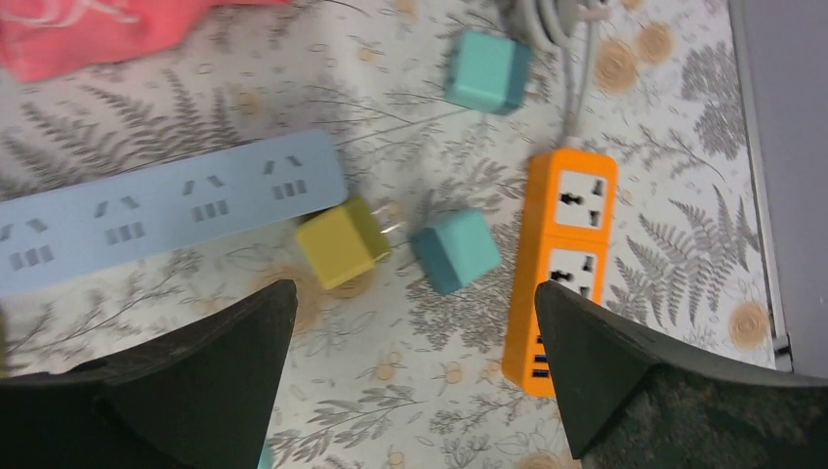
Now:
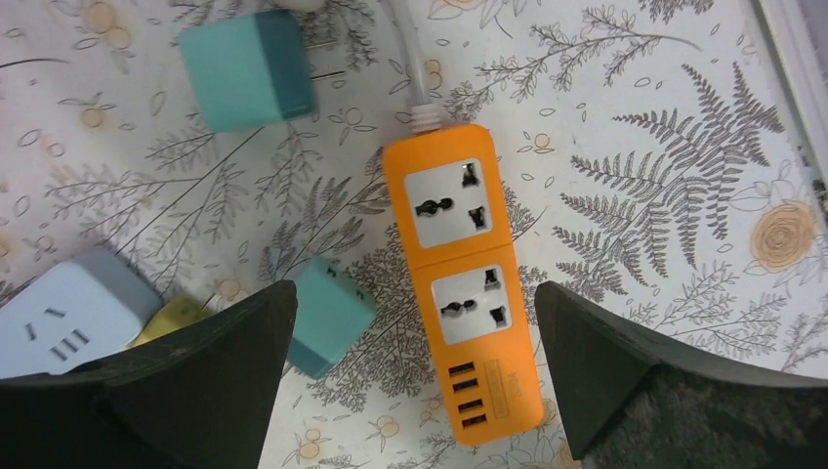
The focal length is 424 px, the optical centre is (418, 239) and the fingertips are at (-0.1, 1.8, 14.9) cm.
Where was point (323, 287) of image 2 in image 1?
[480, 225]
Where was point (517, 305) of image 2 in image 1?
[598, 290]
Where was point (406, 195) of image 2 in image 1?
[558, 183]
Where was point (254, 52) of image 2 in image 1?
[506, 60]
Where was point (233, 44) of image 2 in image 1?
[495, 51]
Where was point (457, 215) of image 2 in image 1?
[582, 210]
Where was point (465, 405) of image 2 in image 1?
[539, 358]
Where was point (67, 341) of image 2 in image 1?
[290, 186]
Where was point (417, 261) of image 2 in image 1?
[549, 230]
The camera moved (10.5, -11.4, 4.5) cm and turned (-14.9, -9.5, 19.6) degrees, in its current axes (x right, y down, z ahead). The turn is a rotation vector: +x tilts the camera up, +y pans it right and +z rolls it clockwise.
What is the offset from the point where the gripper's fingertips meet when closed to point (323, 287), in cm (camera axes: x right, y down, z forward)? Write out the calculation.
Match in image 1: (480, 225)
Lens distortion: small
Without the rotation = (480, 225) rotated by (14.9, 9.5, -19.6) degrees = (529, 75)
Disparity in y = 75 - 287 = -212 px
Pixels from centre = 75 - 239 = -164 px
Depth = (focal length * move down - pixels from centre * move ahead) / disparity = (424 * (-11.4) - (-164) * 4.5) / (-212) = (-4833.6 - (-738)) / (-212) = -4095.6 / (-212) = 19.3 cm
Right of the camera = (x - centre x) * depth / focal length = (323 - 418) * 19.3 / 424 = -4.3 cm
Down from the camera = (y - centre y) * depth / focal length = (287 - 239) * 19.3 / 424 = 2.2 cm
Offset = (right, down, depth) - fingertips = (-4.3, 2.2, 19.3) - (-0.1, 1.8, 14.9) = (-4.2, 0.4, 4.4) cm
Would closing now pinch that exact spot? no
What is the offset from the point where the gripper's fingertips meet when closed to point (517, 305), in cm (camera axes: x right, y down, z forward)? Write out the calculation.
Match in image 1: (598, 290)
Lens distortion: small
Without the rotation = (598, 290) rotated by (14.9, 9.5, -19.6) degrees = (680, 96)
Disparity in y = 96 - 305 = -209 px
Pixels from centre = 96 - 239 = -143 px
Depth = (focal length * move down - pixels from centre * move ahead) / disparity = (424 * (-11.4) - (-143) * 4.5) / (-209) = (-4833.6 - (-643.5)) / (-209) = -4190.1 / (-209) = 20.0 cm
Right of the camera = (x - centre x) * depth / focal length = (517 - 418) * 20.0 / 424 = 4.7 cm
Down from the camera = (y - centre y) * depth / focal length = (305 - 239) * 20.0 / 424 = 3.1 cm
Offset = (right, down, depth) - fingertips = (4.7, 3.1, 20.0) - (-0.1, 1.8, 14.9) = (4.8, 1.3, 5.1) cm
Would closing now pinch that exact spot? no
